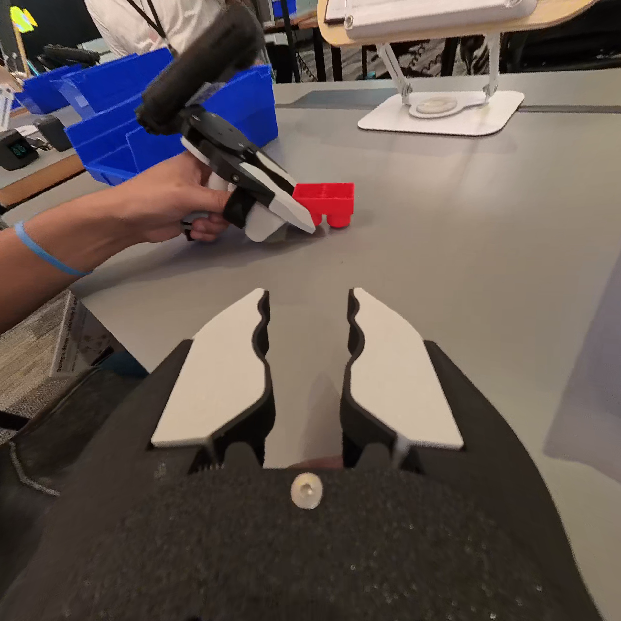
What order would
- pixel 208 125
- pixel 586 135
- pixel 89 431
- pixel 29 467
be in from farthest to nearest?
1. pixel 586 135
2. pixel 89 431
3. pixel 29 467
4. pixel 208 125

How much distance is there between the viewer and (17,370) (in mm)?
1264

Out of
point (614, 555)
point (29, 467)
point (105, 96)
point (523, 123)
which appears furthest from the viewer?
point (105, 96)

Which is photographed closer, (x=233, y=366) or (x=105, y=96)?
(x=233, y=366)

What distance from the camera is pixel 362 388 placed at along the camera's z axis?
0.074m

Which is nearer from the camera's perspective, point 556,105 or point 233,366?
point 233,366

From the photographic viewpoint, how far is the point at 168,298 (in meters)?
0.274

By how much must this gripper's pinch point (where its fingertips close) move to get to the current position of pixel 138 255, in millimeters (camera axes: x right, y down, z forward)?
(-221, -61, 193)

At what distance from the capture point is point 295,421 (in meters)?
0.174

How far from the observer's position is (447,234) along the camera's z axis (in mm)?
257

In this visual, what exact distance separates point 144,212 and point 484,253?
0.319 meters

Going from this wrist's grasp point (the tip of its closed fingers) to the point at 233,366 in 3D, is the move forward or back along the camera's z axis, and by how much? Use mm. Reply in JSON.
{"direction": "back", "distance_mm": 62}

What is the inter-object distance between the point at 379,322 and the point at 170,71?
261 millimetres

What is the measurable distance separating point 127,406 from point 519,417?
193 millimetres

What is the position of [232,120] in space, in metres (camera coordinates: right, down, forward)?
(-0.126, -0.306, 0.418)

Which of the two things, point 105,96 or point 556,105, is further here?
point 105,96

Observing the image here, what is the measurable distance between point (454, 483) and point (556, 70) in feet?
6.562

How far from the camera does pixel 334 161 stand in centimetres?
40.1

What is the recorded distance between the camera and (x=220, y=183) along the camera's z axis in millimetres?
262

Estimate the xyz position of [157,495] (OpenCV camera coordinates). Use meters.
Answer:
(-0.028, 0.035, 0.049)

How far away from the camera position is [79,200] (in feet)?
0.817

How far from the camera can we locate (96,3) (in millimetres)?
1046

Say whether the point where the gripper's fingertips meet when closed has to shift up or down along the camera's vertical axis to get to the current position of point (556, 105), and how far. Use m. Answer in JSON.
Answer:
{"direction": "up", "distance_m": 0.288}

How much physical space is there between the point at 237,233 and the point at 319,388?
0.759ft

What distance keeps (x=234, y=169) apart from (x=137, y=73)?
2.786 ft

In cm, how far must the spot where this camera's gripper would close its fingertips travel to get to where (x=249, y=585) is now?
11.7

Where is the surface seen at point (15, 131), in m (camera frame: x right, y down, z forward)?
(-0.667, -0.403, 0.588)
